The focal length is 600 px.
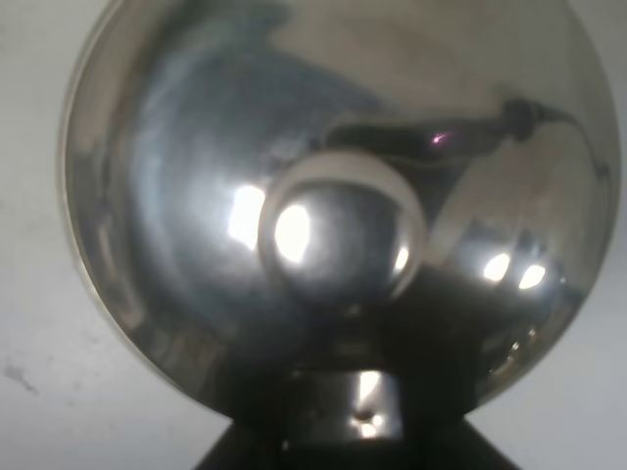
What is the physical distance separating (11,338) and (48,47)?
9.5 cm

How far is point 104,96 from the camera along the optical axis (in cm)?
17.9

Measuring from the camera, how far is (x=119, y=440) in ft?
0.669

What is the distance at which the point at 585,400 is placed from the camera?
21.3cm

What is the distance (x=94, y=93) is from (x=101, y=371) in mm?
90

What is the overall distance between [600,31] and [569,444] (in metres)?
0.142

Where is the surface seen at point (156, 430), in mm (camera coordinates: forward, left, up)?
(203, 54, -66)

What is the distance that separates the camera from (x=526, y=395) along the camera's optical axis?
214mm

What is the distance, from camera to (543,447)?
0.216m

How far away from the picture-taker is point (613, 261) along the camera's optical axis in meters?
0.206

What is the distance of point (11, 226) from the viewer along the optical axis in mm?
195

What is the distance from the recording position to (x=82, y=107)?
7.17 inches

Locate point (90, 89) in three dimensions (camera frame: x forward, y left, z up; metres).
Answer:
(0.182, 0.068, 0.044)

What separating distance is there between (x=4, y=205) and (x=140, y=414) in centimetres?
8.2

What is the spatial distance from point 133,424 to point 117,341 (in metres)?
0.029

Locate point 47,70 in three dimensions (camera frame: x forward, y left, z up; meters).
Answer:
(0.188, 0.084, 0.052)

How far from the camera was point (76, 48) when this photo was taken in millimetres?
186

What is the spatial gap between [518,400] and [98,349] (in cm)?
14.6
